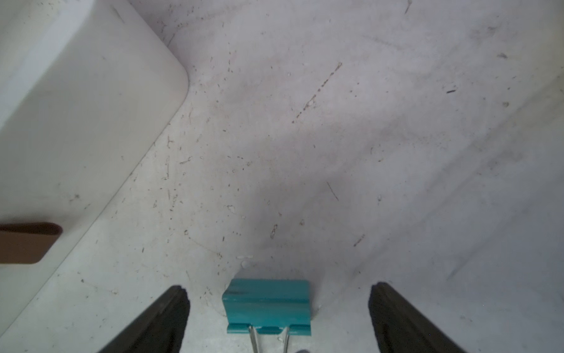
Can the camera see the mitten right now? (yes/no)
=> No
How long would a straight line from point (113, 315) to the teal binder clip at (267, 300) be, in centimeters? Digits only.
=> 12
